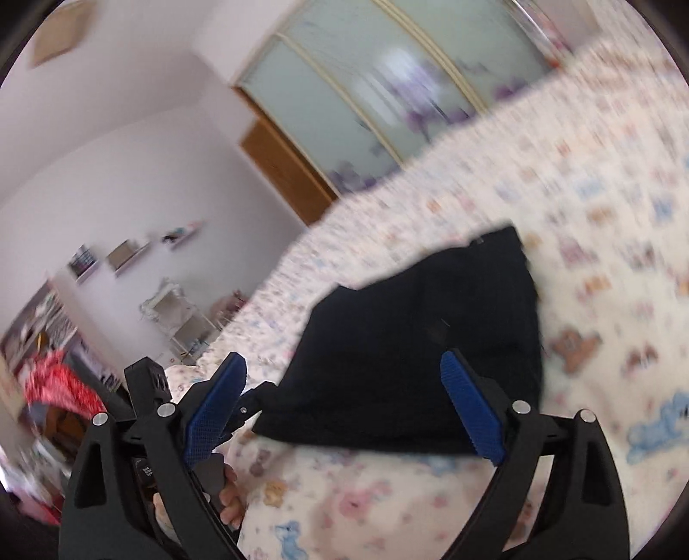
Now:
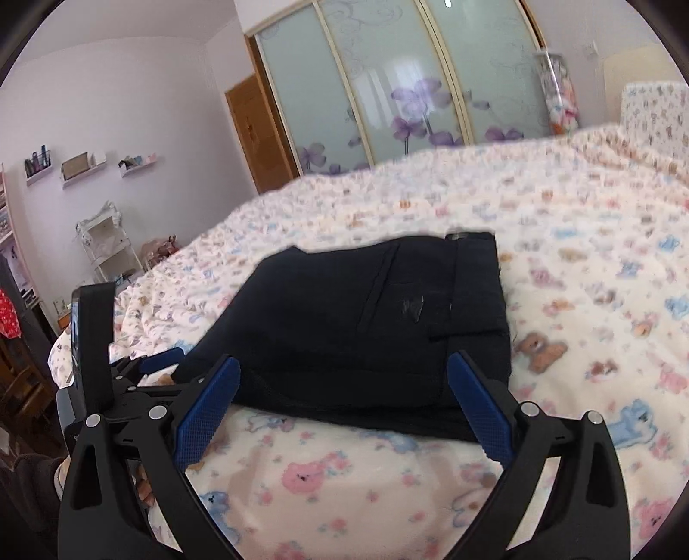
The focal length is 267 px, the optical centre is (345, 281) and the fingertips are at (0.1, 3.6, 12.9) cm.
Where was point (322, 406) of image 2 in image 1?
[369, 440]
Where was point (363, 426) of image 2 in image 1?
[409, 453]
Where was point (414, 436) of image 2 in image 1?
[453, 458]
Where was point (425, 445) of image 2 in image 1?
[462, 466]
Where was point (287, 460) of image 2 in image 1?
[343, 490]
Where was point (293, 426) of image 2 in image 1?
[352, 460]
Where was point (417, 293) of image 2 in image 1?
[447, 311]
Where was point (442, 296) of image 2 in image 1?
[470, 309]
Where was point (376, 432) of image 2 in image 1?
[419, 457]
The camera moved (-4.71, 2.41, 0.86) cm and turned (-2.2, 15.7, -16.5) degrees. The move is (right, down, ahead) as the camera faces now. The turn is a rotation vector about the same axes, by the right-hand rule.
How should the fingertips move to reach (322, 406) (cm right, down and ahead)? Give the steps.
In image 1: (369, 440)
Lens distortion: noticeable, but triangulation still works here
Corrected for the turn = (369, 440) rotated by (2.2, -15.7, 16.5) degrees = (251, 422)
Shift in x = 251 - 322 = -71 px
Pixels from centre = 251 - 345 = -94 px
Depth = (focal length * move right - pixels from centre * move ahead) / shift = (267 * (-4.71) - (-94) * 0.86) / (-71) = (-1257.57 - (-80.84)) / (-71) = -1176.73 / (-71) = 16.6 cm
Right of the camera ≈ -1.6 cm
Down from the camera ≈ 8.5 cm
Offset = (right, down, depth) - fingertips = (-1.6, 8.5, 16.6) - (0.1, 3.6, 12.9) = (-1.7, 4.9, 3.7) cm
Between the fingers? no
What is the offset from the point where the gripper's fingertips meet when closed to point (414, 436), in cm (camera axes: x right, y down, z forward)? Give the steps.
In image 1: (453, 458)
Lens distortion: noticeable, but triangulation still works here
Corrected for the turn = (453, 458) rotated by (2.2, -15.7, 16.5) degrees = (326, 448)
Shift in x = 326 - 414 = -88 px
Pixels from centre = 326 - 345 = -19 px
Depth = (focal length * move right - pixels from centre * move ahead) / shift = (267 * (-4.71) - (-19) * 0.86) / (-88) = (-1257.57 - (-16.34)) / (-88) = -1241.23 / (-88) = 14.1 cm
Right of the camera ≈ 4.2 cm
Down from the camera ≈ 9.5 cm
Offset = (right, down, depth) - fingertips = (4.2, 9.5, 14.1) - (0.1, 3.6, 12.9) = (4.1, 5.9, 1.2) cm
Between the fingers? no
